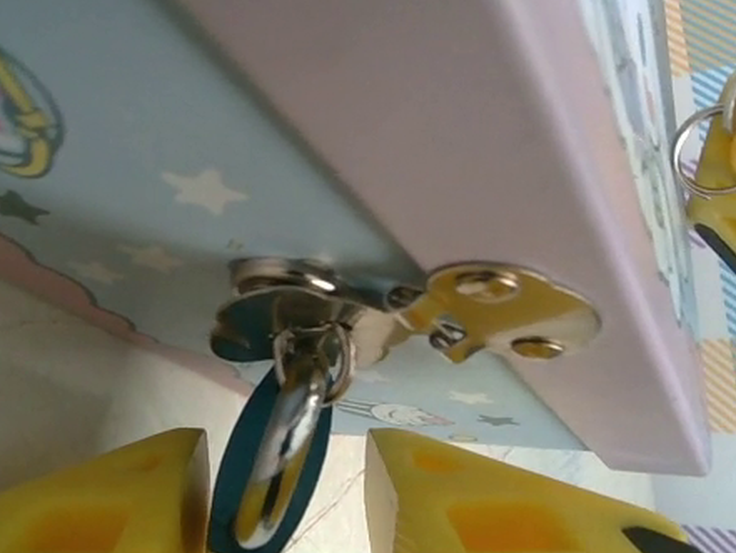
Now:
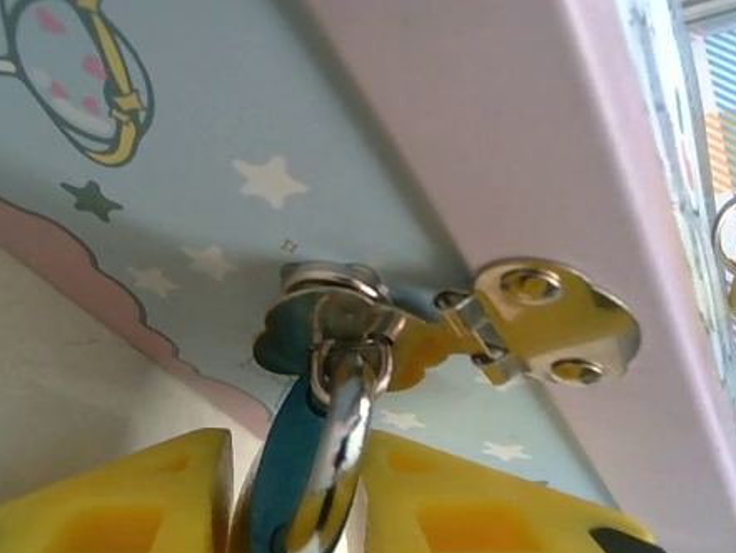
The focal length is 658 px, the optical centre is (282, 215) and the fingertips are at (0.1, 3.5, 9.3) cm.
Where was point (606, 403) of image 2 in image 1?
[567, 370]
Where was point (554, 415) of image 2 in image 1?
[516, 377]
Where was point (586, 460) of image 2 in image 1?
[549, 408]
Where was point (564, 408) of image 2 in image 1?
[525, 374]
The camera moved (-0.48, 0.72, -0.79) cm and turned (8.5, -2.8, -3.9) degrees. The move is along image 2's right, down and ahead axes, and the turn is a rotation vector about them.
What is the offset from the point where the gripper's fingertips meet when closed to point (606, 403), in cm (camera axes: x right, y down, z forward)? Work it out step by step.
Same point in image 1: (567, 370)
Lens distortion: small
Without the rotation = (567, 370) rotated by (-8.5, 2.8, 3.9) degrees = (606, 505)
Shift in y = 505 - 403 = 102 px
Pixels from centre = 505 - 215 = 290 px
Depth = (focal length * move down - pixels from centre * move ahead) / shift = (658 * 0.72 - 290 * (-0.79)) / 102 = (473.76 - (-229.1)) / 102 = 702.86 / 102 = 6.9 cm
Right of the camera = (x - centre x) * depth / focal length = (606 - 282) * 6.9 / 658 = 3.4 cm
Down from the camera = (y - centre y) * depth / focal length = (403 - 215) * 6.9 / 658 = 2.0 cm
Offset = (right, down, depth) - fingertips = (3.4, 2.0, 6.9) - (0.1, 3.5, 9.3) = (3.3, -1.5, -2.4) cm
Would closing now pinch that exact spot? no
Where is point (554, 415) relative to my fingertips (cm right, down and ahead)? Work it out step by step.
Same point in image 1: (516, 377)
Lens distortion: small
Without the rotation = (516, 377) rotated by (-8.5, 2.8, 3.9) degrees = (550, 508)
Shift in y = 508 - 415 = 93 px
Pixels from centre = 508 - 215 = 293 px
Depth = (focal length * move down - pixels from centre * move ahead) / shift = (658 * 0.72 - 293 * (-0.79)) / 93 = (473.76 - (-231.47)) / 93 = 705.23 / 93 = 7.6 cm
Right of the camera = (x - centre x) * depth / focal length = (554 - 282) * 7.6 / 658 = 3.1 cm
Down from the camera = (y - centre y) * depth / focal length = (415 - 215) * 7.6 / 658 = 2.3 cm
Offset = (right, down, depth) - fingertips = (3.1, 2.3, 7.6) - (0.1, 3.5, 9.3) = (3.0, -1.2, -1.7) cm
Would closing now pinch that exact spot? maybe
